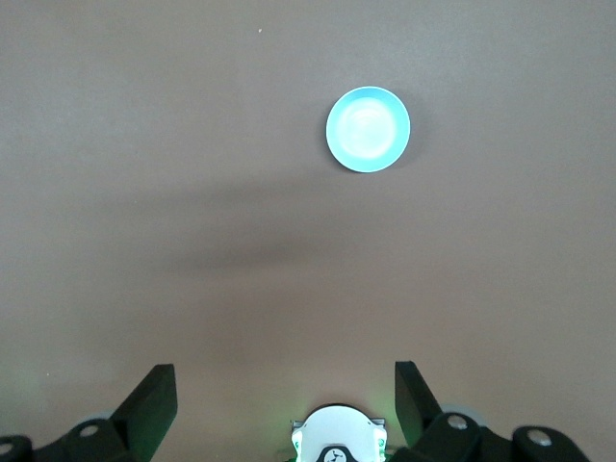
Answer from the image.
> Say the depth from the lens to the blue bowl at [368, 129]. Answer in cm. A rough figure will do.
56
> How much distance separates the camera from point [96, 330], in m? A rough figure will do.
0.72
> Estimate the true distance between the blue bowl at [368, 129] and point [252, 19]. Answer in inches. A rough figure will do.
9
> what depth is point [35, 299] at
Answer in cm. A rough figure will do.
71
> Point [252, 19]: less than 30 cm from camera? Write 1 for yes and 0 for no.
0
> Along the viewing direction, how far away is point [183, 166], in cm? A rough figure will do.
61
